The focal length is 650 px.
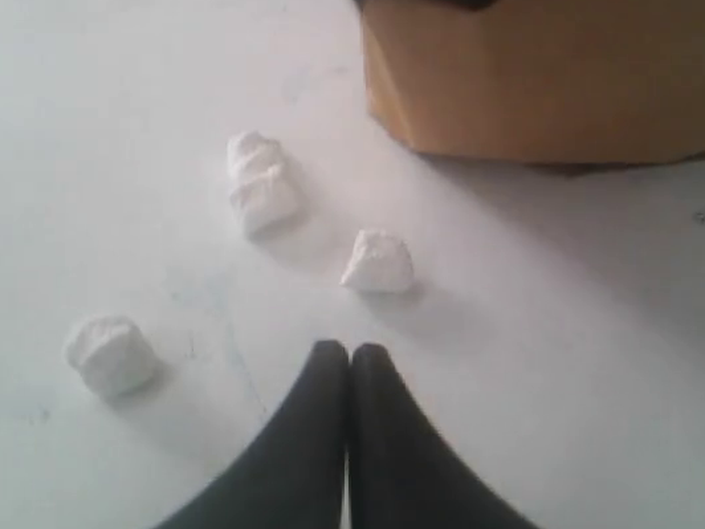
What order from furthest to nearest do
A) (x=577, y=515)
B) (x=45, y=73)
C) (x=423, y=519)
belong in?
1. (x=45, y=73)
2. (x=577, y=515)
3. (x=423, y=519)

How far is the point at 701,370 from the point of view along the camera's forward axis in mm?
216

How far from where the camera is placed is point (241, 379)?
0.214 metres

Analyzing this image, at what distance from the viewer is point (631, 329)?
226mm

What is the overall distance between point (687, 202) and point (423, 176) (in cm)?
10.5

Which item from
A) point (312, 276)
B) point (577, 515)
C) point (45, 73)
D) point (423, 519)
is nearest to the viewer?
point (423, 519)

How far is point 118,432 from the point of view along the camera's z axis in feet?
0.663

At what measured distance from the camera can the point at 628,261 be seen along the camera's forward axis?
24.5 centimetres

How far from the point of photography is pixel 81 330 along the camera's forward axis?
20.4 centimetres

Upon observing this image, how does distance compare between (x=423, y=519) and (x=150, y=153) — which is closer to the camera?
(x=423, y=519)

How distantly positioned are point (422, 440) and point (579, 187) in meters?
0.210

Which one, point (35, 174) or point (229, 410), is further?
point (35, 174)

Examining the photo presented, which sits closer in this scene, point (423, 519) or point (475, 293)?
point (423, 519)

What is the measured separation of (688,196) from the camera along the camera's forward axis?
26.5 centimetres

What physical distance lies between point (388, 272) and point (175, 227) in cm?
9.0

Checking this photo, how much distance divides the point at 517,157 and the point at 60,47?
0.795 ft

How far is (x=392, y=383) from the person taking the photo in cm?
10.1

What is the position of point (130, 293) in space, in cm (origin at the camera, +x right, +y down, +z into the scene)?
(-7.9, 1.0, 23.6)

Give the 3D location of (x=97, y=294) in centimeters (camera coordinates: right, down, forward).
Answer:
(-9.1, 1.1, 23.5)

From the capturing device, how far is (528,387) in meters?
0.213

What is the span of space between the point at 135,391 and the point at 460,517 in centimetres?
16.3

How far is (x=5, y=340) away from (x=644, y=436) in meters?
0.206

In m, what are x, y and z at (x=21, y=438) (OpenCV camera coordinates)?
(-0.099, 0.051, 0.201)
